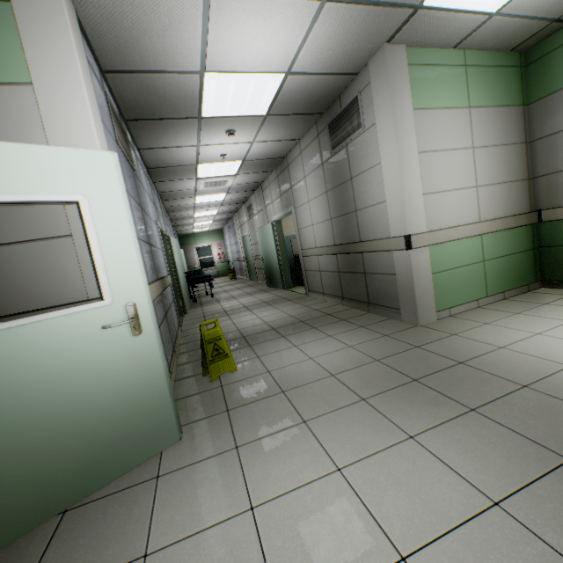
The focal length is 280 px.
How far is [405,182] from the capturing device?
3350 mm

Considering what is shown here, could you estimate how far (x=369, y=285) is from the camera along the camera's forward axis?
4402 mm

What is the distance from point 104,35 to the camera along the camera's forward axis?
2.39 meters

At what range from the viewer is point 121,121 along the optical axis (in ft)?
11.8

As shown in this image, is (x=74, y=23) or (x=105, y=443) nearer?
(x=105, y=443)

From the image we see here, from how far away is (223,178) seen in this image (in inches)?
281

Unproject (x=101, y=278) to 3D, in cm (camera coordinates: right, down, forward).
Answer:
(-110, -2, 173)

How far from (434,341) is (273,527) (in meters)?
2.43

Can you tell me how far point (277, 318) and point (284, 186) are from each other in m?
3.46

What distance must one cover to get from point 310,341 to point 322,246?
243 centimetres

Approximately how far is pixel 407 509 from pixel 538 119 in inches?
200

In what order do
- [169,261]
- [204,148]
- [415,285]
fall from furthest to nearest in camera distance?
[169,261] > [204,148] > [415,285]

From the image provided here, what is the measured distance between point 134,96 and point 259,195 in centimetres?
601

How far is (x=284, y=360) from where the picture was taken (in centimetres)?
322

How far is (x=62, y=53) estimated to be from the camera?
1867 millimetres

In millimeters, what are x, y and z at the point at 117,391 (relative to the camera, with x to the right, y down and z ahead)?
(-1036, 697, 1777)

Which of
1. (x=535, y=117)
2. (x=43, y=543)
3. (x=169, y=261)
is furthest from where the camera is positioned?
(x=169, y=261)

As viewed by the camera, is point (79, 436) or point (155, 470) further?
point (155, 470)

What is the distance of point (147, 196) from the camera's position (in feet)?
15.6

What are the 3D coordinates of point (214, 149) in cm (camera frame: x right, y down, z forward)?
(-126, -248, 527)

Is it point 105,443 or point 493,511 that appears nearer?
point 493,511

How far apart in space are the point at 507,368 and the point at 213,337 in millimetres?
2687

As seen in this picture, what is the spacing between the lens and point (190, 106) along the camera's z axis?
3713mm
